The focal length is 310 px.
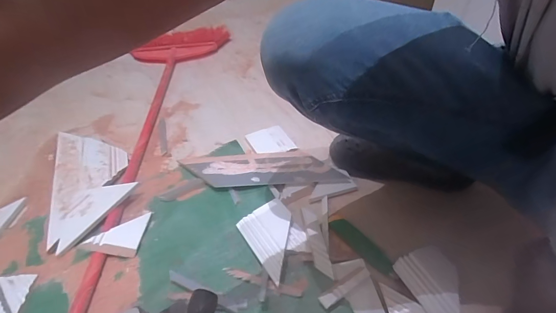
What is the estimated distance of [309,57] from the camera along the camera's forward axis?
1.052 feet

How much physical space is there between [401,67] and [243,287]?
0.42 metres

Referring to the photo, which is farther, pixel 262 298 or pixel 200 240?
pixel 200 240

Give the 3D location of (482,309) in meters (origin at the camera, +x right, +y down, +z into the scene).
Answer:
(0.322, 0.240, 0.487)

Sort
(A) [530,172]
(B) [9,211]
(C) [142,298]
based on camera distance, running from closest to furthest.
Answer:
(A) [530,172] → (C) [142,298] → (B) [9,211]

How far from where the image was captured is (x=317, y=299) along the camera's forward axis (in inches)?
19.85

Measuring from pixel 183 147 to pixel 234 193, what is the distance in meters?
0.22

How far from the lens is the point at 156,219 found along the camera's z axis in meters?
0.63

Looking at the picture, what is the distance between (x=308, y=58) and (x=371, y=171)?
414 mm

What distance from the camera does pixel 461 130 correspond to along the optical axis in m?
0.38

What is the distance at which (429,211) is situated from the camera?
63.0cm

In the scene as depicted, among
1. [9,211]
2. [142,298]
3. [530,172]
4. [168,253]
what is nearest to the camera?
[530,172]

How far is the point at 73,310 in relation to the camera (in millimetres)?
491

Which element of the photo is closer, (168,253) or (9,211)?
(168,253)

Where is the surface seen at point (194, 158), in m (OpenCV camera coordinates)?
(-0.199, 0.004, 0.740)

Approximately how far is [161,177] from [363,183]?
455 mm

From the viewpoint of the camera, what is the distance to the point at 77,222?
23.81 inches

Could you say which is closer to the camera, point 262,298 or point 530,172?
point 530,172

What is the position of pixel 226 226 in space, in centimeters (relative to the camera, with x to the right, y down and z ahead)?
(-10.2, 13.9, 61.6)

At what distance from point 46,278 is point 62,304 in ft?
0.20

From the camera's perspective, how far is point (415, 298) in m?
0.49

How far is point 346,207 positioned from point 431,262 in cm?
18.3

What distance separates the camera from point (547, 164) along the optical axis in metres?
0.34
